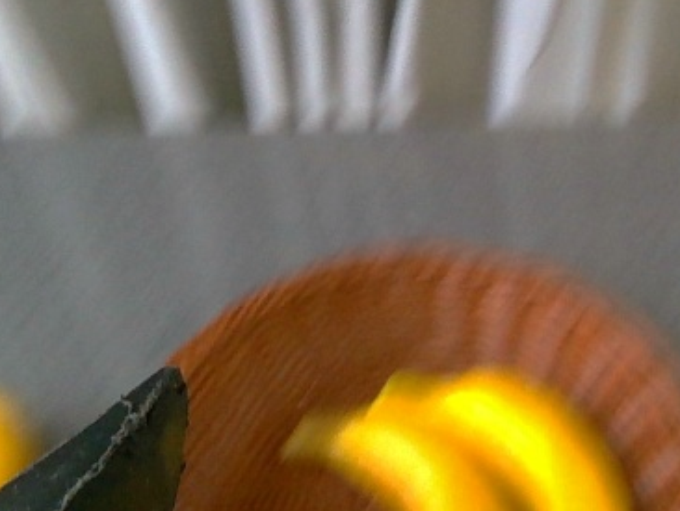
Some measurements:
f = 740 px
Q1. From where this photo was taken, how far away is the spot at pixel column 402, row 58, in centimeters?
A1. 61.1 cm

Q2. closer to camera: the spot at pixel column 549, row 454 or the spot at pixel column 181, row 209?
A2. the spot at pixel column 549, row 454

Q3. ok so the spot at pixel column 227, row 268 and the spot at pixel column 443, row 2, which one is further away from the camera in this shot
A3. the spot at pixel column 443, row 2

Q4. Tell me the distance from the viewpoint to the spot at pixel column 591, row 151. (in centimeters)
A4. 54.5 cm

